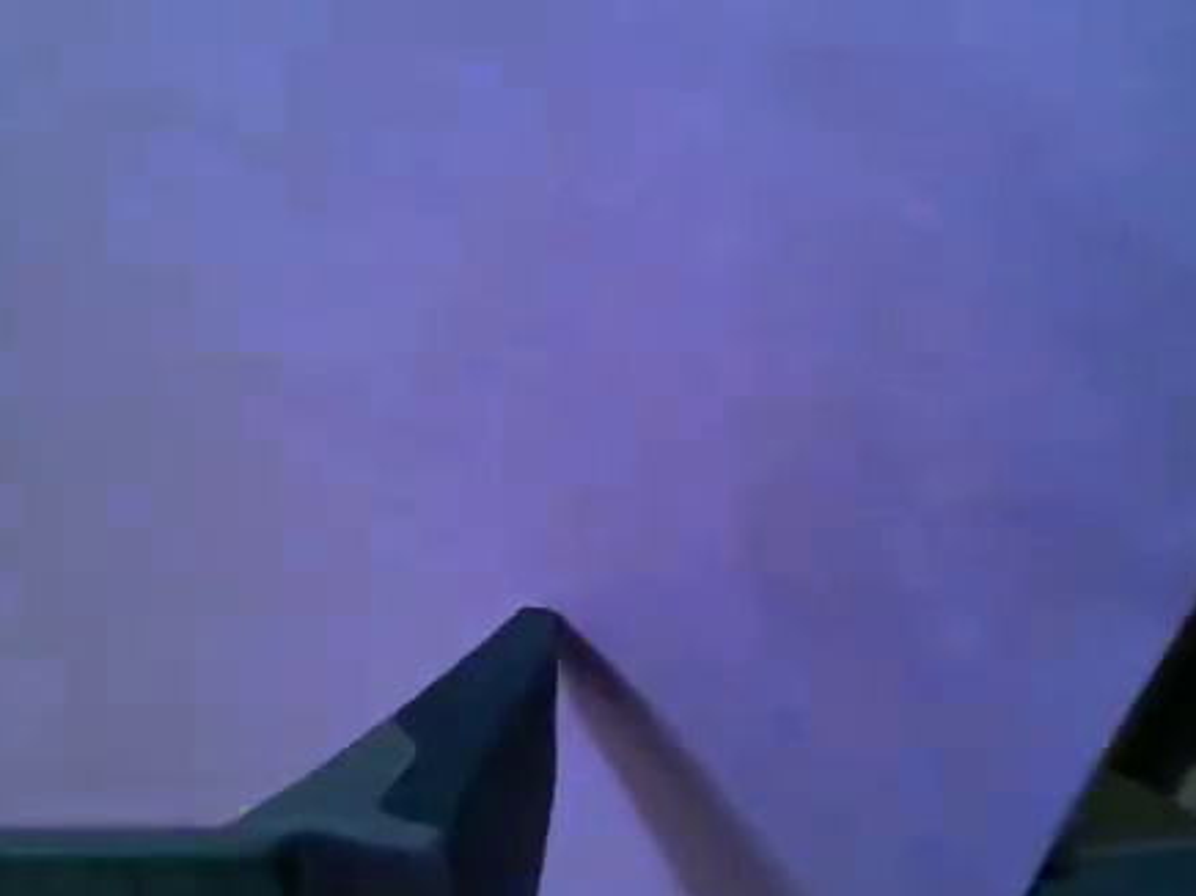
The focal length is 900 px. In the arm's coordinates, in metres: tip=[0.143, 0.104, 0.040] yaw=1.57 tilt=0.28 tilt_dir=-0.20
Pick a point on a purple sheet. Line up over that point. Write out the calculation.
Purple sheet: pixel (155, 306)
Going straight down, the gripper lands at: (679, 650)
Gap right in the picture ≈ -0.067 m
Gap up in the picture ≈ 0.033 m
Picture right, in the arm's axes = (cos(yaw), sin(yaw)) = (cos(1.57), sin(1.57)) = (0.001, 1.000)
Picture up, in the arm's axes = (-sin(yaw), cos(yaw)) = (-1.000, 0.001)
Move = gap right · picture right + gap up · picture up = -0.067 · (0.001, 1.000) + 0.033 · (-1.000, 0.001) = (-0.033, -0.067) m
New position = tip + move = (0.143, 0.104) + (-0.033, -0.067) = (0.110, 0.037) m
Length of the move = √((-0.033)² + (-0.067)²) = 0.075 m
Already lined up (within 0.02 m)? 0.075 ≥ 0.02, so no
